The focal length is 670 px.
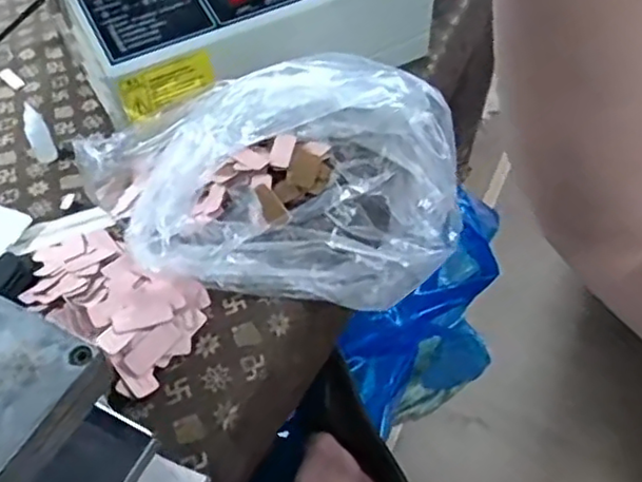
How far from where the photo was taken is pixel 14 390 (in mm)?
369

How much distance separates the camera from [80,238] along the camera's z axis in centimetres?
65.8

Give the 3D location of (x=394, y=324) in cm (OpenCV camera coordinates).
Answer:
(11.1, 12.4, 103.4)

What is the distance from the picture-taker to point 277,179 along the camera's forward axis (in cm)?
68.8

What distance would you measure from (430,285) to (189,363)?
713 mm

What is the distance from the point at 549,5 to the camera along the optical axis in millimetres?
224

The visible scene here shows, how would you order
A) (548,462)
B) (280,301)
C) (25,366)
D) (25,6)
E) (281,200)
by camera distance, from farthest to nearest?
1. (548,462)
2. (25,6)
3. (281,200)
4. (280,301)
5. (25,366)

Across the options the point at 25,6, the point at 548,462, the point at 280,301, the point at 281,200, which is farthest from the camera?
the point at 548,462

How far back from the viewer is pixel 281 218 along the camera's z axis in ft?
2.20

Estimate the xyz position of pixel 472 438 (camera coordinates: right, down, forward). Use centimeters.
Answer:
(29.5, 38.3, 136.2)

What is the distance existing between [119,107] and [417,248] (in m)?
0.35

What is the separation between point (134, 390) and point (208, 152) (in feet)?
0.68

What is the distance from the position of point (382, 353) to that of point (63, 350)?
0.72 meters

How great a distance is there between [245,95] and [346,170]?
0.15 m

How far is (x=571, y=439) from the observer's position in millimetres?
1314

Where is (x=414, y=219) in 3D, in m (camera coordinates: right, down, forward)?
(0.102, -0.024, 0.738)

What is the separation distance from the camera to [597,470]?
4.288 feet

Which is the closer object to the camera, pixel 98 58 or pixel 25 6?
pixel 98 58

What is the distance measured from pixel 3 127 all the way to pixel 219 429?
1.581ft

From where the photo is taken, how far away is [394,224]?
0.71 meters

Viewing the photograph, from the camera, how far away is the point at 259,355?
577 millimetres

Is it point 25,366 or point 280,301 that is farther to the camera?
point 280,301

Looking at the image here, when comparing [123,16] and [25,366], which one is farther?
[123,16]
